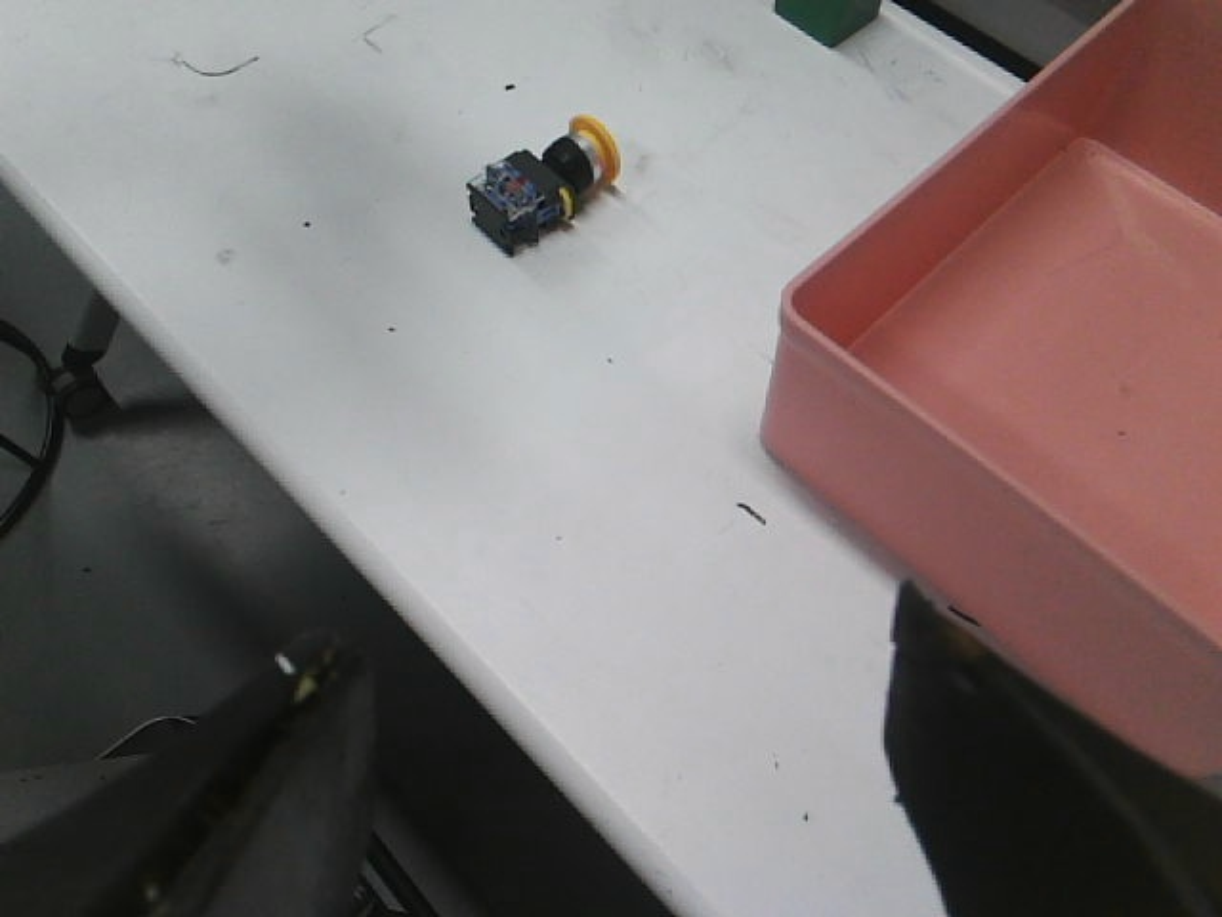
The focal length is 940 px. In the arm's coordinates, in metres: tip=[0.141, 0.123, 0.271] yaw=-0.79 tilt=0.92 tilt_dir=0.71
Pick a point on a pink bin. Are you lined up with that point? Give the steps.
Pink bin: pixel (999, 371)
Spot straight below the gripper: (573, 915)
Error right in the picture: about 0.205 m
Error up in the picture: about 0.233 m
Picture right, in the arm's axes = (cos(yaw), sin(yaw)) = (cos(-0.79), sin(-0.79)) = (0.704, -0.710)
Picture up, in the arm's axes = (-sin(yaw), cos(yaw)) = (0.710, 0.704)
Move = error right * picture right + error up * picture up = 0.205 * (0.704, -0.710) + 0.233 * (0.710, 0.704) = (0.310, 0.018) m
New position = tip + move = (0.141, 0.123) + (0.310, 0.018) = (0.451, 0.141) m
Distance to move = sqrt(0.310^2 + 0.018^2) = 0.311 m
Lined up (within 0.02 m)? 0.311 >= 0.02, so no
